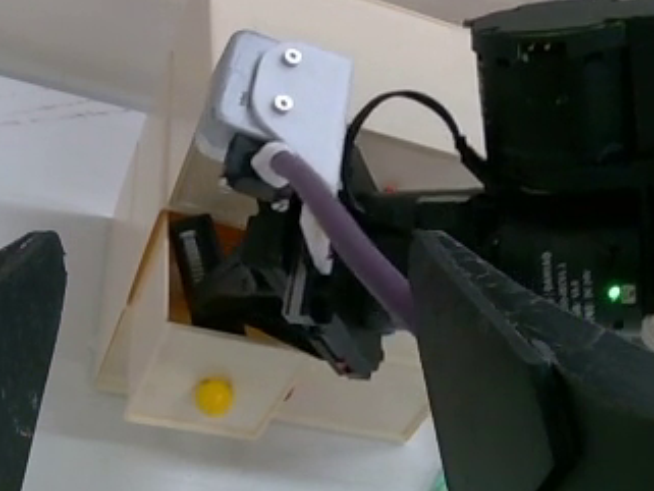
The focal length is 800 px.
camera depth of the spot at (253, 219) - 303 millimeters
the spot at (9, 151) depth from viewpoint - 634 millimeters
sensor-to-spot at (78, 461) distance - 472 millimeters
